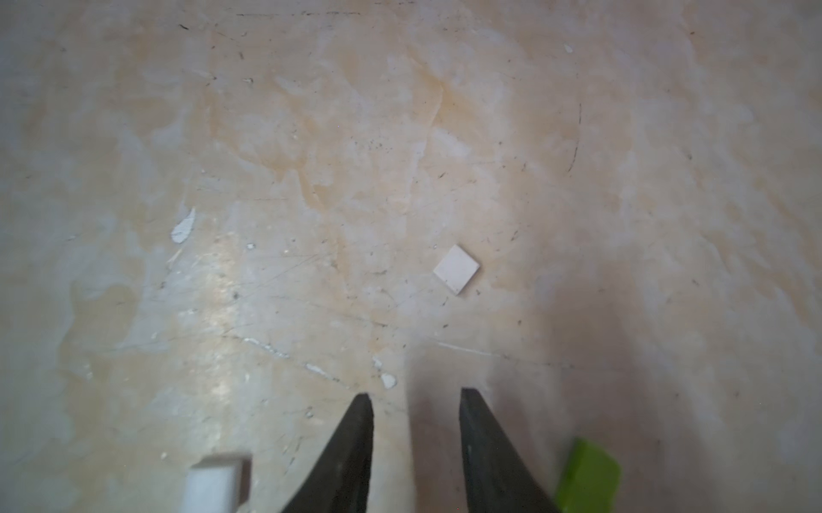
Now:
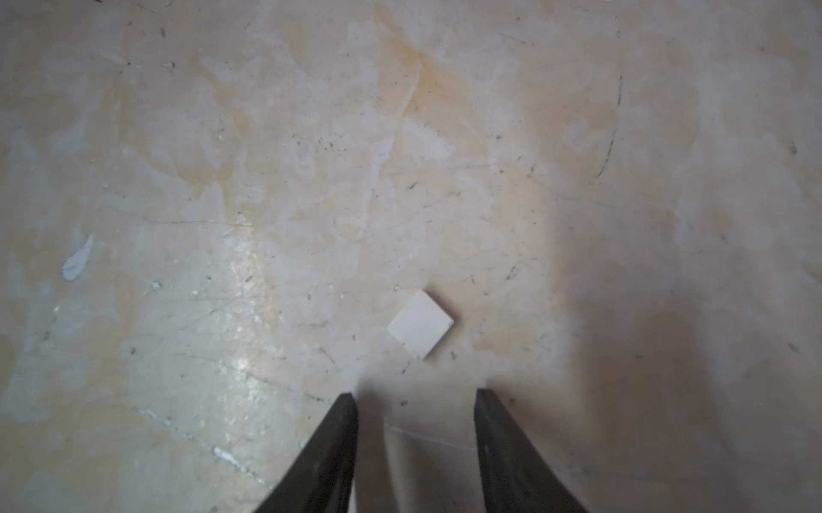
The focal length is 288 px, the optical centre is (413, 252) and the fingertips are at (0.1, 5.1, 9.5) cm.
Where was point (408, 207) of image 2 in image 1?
[440, 190]
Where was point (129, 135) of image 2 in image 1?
[219, 132]
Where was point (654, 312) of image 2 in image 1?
[609, 261]
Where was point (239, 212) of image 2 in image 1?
[314, 192]
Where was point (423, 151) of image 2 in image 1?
[448, 151]
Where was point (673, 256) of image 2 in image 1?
[619, 224]
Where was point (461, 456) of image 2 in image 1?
[487, 360]
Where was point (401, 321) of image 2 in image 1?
[443, 266]
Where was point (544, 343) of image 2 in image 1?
[539, 282]
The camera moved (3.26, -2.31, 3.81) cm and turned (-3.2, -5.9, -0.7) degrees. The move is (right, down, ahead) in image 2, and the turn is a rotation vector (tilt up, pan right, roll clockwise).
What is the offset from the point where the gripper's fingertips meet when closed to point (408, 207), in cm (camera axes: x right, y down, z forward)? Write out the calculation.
In image 1: (440, 190)
Lens distortion: small
Corrected for the turn = (440, 190) rotated by (3.2, 5.9, 0.7) degrees = (472, 172)
Shift in x = 472 - 408 = 64 px
Pixels from centre = 472 - 413 = 59 px
Depth = (focal length * move right - pixels from centre * move ahead) / shift = (288 * 3.26 - 59 * 3.81) / 64 = (938.88 - 224.79) / 64 = 714.09 / 64 = 11.2 cm
Right of the camera ≈ -0.2 cm
Down from the camera ≈ -1.6 cm
From the fingertips = (right, down, depth) - fingertips = (-0.2, -1.6, 11.2) - (0.1, 5.1, 9.5) = (-0.3, -6.7, 1.7) cm
Between the fingers? no
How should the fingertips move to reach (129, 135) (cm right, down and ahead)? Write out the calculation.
In image 1: (219, 132)
Lens distortion: small
Corrected for the turn = (219, 132) rotated by (3.2, 5.9, 0.7) degrees = (257, 119)
Shift in x = 257 - 129 = 128 px
Pixels from centre = 257 - 413 = -156 px
Depth = (focal length * move right - pixels from centre * move ahead) / shift = (288 * 3.26 - (-156) * 3.81) / 128 = (938.88 - (-594.36)) / 128 = 1533.24 / 128 = 12.0 cm
Right of the camera ≈ -11.9 cm
Down from the camera ≈ -4.6 cm
From the fingertips = (right, down, depth) - fingertips = (-11.9, -4.6, 12.0) - (0.1, 5.1, 9.5) = (-12.0, -9.7, 2.5) cm
Between the fingers? no
